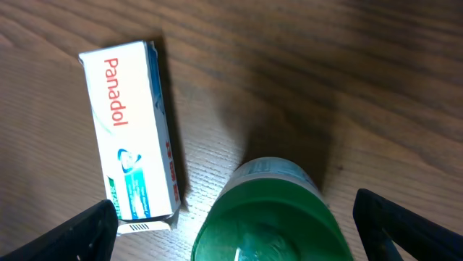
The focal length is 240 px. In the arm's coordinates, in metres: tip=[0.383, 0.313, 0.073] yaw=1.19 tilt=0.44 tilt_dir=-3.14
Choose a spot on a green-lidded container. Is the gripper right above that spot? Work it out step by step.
Green-lidded container: pixel (270, 222)
Where the gripper would land: (228, 215)
Error right in the picture ≈ 0.017 m
Error up in the picture ≈ 0.000 m
Picture right, in the arm's axes = (cos(yaw), sin(yaw)) = (cos(1.19), sin(1.19)) = (0.372, 0.928)
Picture up, in the arm's axes = (-sin(yaw), cos(yaw)) = (-0.928, 0.372)
Move = error right × picture right + error up × picture up = 0.017 × (0.372, 0.928) + 0.000 × (-0.928, 0.372) = (0.006, 0.016) m
Target = tip + move = (0.383, 0.313) + (0.006, 0.016) = (0.389, 0.329) m
Length of the move = √(0.006² + 0.016²) = 0.017 m
Lined up (within 0.02 m)? 0.017 < 0.02, so yes
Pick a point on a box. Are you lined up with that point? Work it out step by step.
Box: pixel (119, 66)
Where the gripper would land: (228, 215)
Error right in the picture ≈ -0.085 m
Error up in the picture ≈ 0.076 m
Picture right, in the arm's axes = (cos(yaw), sin(yaw)) = (cos(1.19), sin(1.19)) = (0.372, 0.928)
Picture up, in the arm's axes = (-sin(yaw), cos(yaw)) = (-0.928, 0.372)
Move = error right × picture right + error up × picture up = -0.085 × (0.372, 0.928) + 0.076 × (-0.928, 0.372) = (-0.102, -0.051) m
Target = tip + move = (0.383, 0.313) + (-0.102, -0.051) = (0.281, 0.262) m
Length of the move = √((-0.102)² + (-0.051)²) = 0.114 m
Lined up (within 0.02 m)? 0.114 ≥ 0.02, so no
